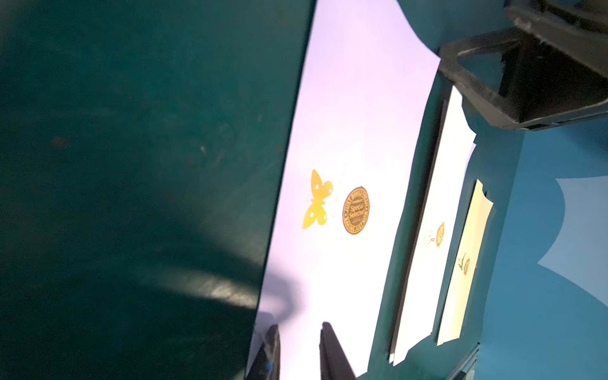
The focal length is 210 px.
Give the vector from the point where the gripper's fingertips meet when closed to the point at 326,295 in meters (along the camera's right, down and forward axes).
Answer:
(0.014, -0.006, 0.019)

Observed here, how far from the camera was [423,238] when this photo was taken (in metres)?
0.183

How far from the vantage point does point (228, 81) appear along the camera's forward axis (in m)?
0.066

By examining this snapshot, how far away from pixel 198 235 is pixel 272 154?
0.037 metres

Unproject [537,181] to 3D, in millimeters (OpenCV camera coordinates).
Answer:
(612, -63, 547)

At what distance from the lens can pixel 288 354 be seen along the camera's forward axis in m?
0.103

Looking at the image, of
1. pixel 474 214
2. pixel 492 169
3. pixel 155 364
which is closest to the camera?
pixel 155 364

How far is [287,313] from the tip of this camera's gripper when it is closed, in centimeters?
0.8

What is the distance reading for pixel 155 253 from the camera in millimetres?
62

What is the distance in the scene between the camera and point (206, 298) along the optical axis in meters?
0.074

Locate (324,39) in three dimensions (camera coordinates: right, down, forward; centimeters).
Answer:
(1.0, -6.4, 8.6)

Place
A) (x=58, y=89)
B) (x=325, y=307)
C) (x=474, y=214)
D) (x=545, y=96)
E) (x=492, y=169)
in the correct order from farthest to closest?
(x=492, y=169), (x=474, y=214), (x=545, y=96), (x=325, y=307), (x=58, y=89)

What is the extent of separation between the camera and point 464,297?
1.123 feet

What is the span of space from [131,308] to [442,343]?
38.5 cm

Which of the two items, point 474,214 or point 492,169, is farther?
point 492,169

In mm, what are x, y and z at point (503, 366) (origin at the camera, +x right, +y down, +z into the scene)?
(547, 396, 563)

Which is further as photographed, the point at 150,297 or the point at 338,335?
the point at 338,335

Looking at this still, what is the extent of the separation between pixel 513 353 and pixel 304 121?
0.828 meters

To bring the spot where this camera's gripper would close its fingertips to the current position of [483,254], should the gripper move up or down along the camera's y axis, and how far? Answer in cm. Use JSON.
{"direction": "down", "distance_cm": 3.5}

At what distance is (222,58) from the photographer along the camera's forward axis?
6.4cm

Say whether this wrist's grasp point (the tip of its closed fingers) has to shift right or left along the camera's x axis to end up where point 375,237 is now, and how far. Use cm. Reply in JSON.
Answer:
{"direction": "right", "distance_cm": 4.9}

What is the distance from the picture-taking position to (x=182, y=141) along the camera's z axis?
0.201ft

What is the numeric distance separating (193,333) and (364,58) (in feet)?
0.431

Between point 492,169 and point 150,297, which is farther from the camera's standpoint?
point 492,169

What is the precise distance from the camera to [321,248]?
0.105 metres

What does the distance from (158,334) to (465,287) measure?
422 mm

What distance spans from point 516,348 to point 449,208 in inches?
24.83
